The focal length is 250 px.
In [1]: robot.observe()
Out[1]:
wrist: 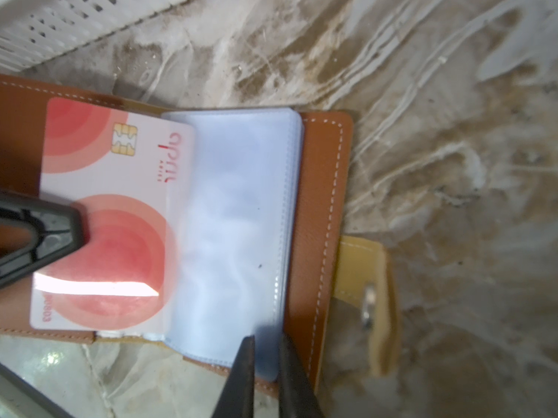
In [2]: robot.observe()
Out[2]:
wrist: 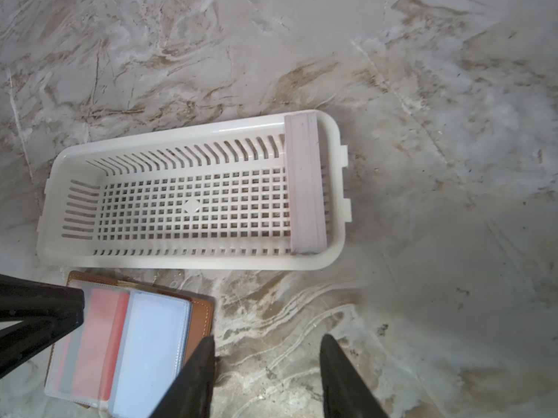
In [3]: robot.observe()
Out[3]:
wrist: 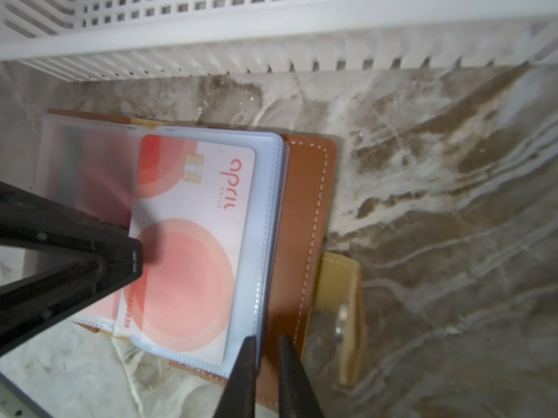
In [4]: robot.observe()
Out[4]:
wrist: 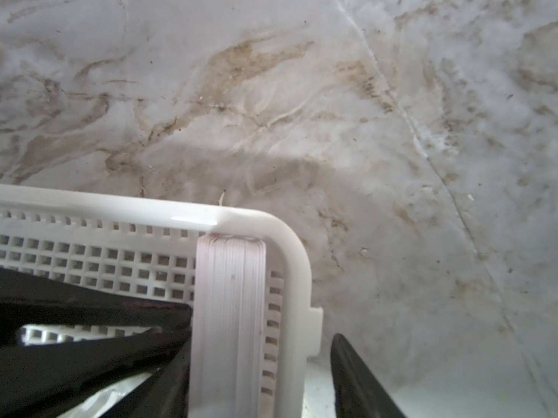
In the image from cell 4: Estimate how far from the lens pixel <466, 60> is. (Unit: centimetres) 12.4 cm
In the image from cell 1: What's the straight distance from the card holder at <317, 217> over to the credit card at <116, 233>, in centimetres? 7.9 cm
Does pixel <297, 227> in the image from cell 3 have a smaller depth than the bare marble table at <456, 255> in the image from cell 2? yes
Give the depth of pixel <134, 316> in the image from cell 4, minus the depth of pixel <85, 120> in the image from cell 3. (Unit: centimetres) -2.3 cm
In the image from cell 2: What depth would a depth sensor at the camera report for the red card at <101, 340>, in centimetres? 22.0 cm
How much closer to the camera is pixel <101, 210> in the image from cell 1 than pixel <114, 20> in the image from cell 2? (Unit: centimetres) 22.2 cm
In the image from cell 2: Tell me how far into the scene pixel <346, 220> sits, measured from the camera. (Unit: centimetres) 16.1 cm
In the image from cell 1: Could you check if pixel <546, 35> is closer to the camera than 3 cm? no
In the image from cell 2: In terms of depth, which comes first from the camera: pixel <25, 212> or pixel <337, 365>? pixel <337, 365>
